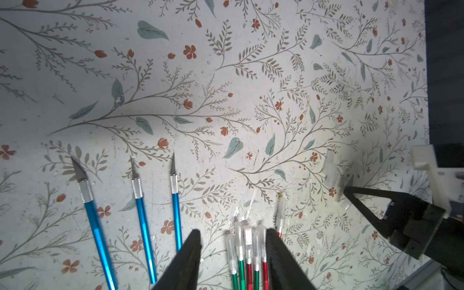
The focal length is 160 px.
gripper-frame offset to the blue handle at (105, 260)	129 millimetres to the left, then 85 millimetres down, then 35 millimetres forward.
